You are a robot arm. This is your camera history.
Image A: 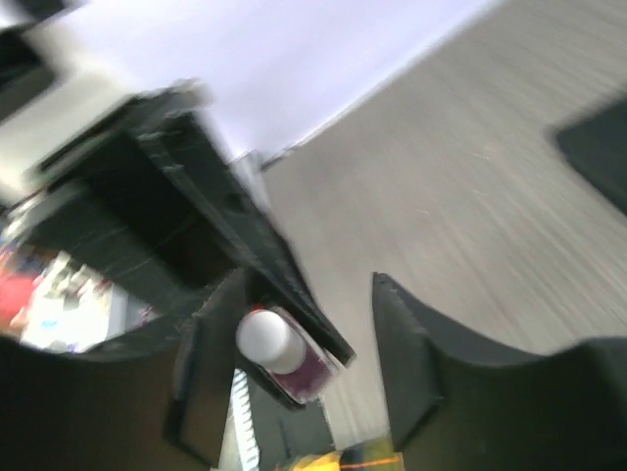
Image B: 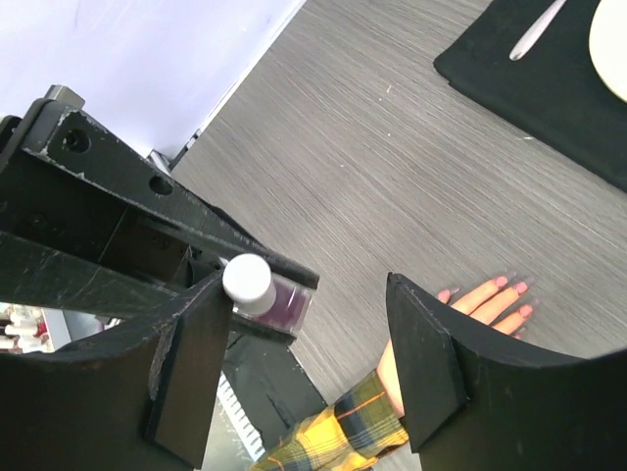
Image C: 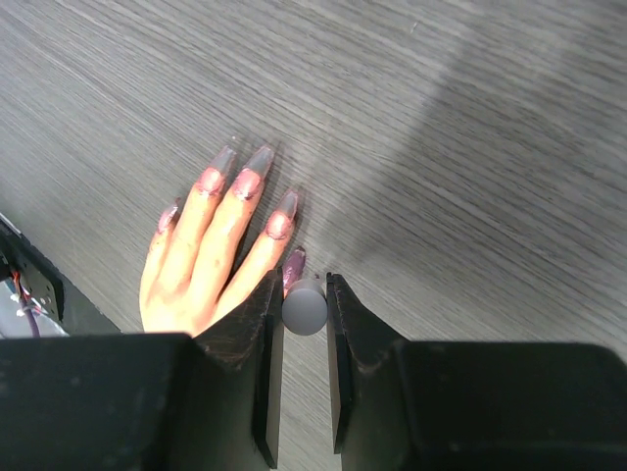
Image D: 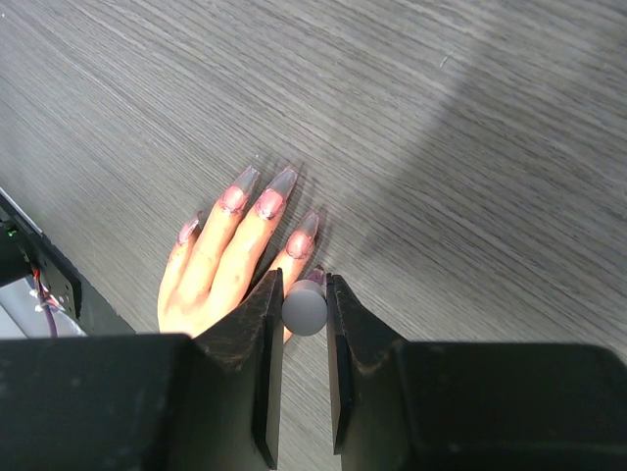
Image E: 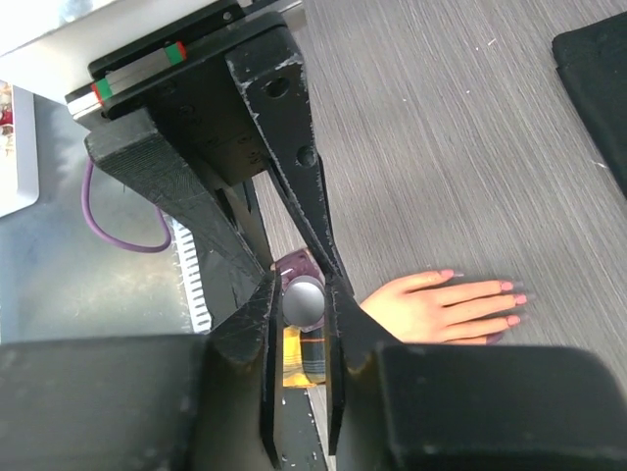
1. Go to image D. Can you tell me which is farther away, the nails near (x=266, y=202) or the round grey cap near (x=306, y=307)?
the nails
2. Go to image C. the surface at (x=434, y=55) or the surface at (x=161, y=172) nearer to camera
the surface at (x=434, y=55)
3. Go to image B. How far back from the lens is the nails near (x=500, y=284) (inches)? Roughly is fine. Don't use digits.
fifteen inches
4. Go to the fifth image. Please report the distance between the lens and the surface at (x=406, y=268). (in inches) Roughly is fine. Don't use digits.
seventeen inches
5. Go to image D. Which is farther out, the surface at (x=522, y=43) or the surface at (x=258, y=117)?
the surface at (x=258, y=117)
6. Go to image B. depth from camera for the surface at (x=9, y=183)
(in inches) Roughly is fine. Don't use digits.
five inches
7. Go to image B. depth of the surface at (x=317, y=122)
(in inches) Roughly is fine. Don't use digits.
twenty-two inches
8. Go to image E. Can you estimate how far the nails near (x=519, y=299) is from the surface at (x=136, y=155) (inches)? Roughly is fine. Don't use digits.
fifteen inches
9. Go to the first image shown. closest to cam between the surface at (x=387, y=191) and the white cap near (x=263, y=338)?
the white cap near (x=263, y=338)
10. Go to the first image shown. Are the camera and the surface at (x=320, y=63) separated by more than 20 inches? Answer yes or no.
yes
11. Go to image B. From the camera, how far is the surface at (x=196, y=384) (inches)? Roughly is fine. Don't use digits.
four inches
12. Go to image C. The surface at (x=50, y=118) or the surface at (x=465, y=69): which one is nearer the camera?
the surface at (x=465, y=69)
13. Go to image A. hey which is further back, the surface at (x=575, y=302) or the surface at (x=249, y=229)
the surface at (x=575, y=302)
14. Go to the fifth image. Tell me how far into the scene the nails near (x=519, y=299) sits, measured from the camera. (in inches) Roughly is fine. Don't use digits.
fifteen inches
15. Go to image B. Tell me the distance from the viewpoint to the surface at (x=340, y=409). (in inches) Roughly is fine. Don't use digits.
fifteen inches
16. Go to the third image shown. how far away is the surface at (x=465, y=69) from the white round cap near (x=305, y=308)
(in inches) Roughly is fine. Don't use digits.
four inches
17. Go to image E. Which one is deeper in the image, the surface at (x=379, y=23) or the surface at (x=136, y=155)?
the surface at (x=379, y=23)
